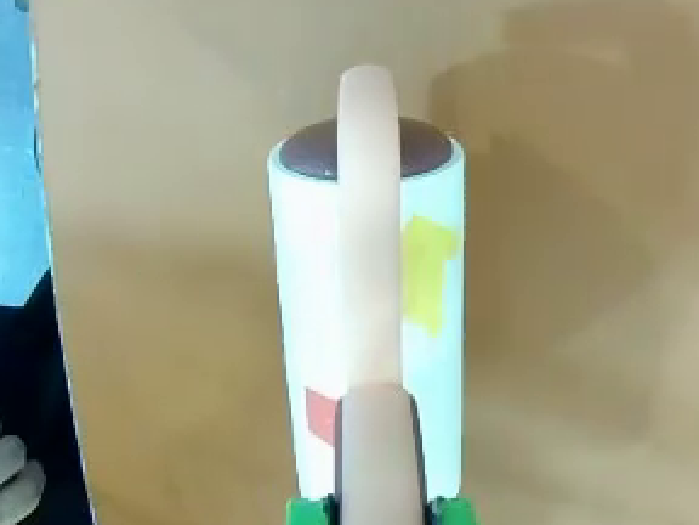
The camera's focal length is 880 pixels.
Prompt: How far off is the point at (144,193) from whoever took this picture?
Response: 30.9 centimetres.

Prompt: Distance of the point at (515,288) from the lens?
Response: 25.7 centimetres.

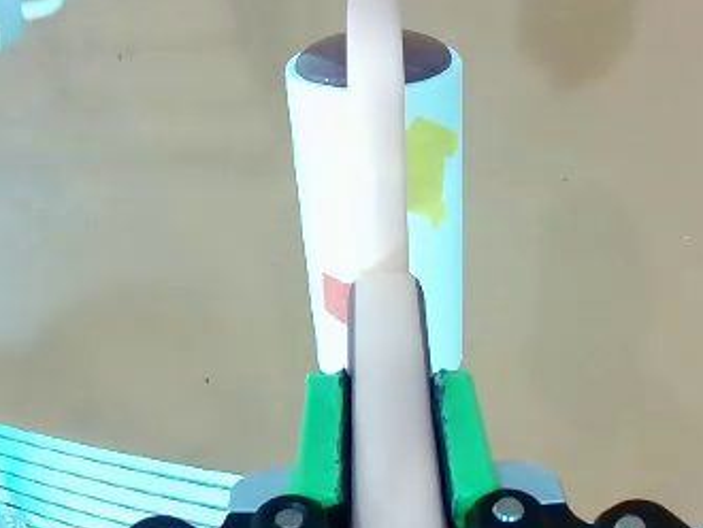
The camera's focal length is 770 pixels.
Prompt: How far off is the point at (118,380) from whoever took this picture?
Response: 54.6 centimetres.

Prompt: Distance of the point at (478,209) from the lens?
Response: 39.0 centimetres.

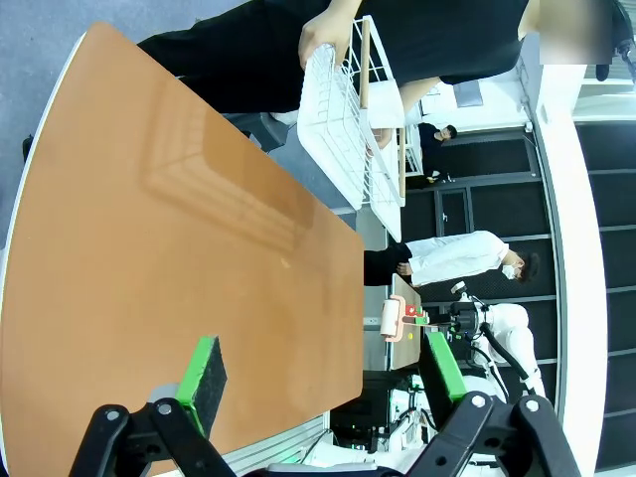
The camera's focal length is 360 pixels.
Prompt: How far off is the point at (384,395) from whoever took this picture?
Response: 174.0 centimetres.

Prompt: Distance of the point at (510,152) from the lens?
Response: 347.3 centimetres.

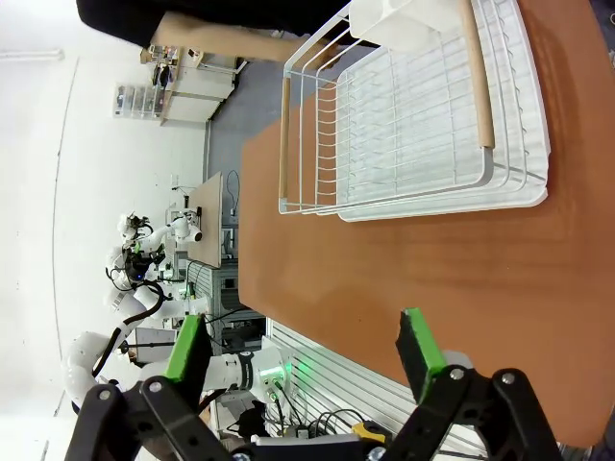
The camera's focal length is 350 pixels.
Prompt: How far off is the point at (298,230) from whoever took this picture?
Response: 87.7 centimetres.

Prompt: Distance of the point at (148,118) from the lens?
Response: 498.2 centimetres.

